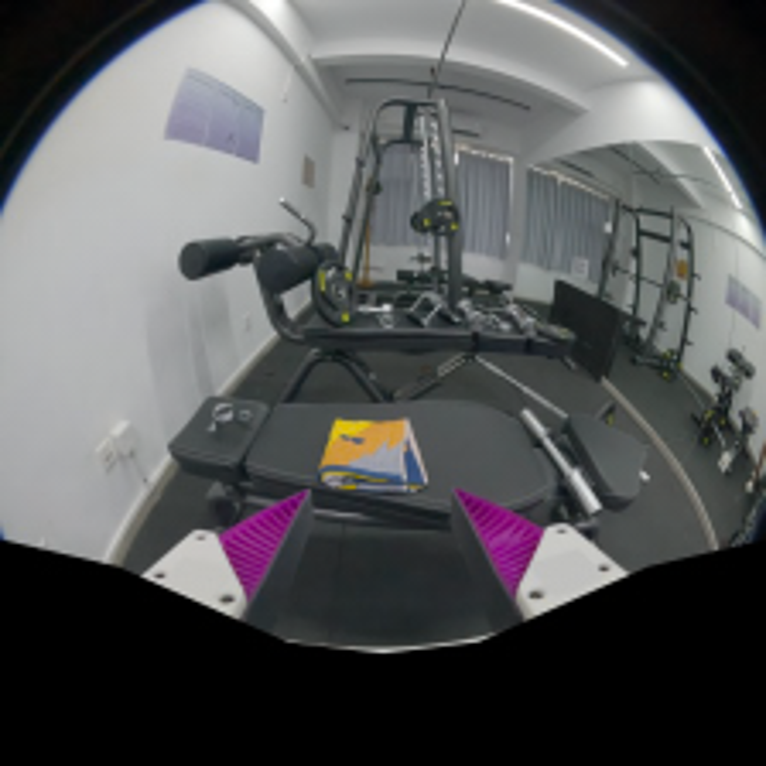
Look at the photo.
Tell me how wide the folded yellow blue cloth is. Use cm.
Around 20 cm, I'd say.

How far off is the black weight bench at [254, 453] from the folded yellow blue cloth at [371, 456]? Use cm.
I'd say 26 cm.

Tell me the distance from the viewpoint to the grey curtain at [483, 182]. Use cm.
About 398 cm from the camera.

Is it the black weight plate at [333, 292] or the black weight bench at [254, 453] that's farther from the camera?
That's the black weight plate.

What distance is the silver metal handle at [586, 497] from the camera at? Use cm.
I'd say 54 cm.

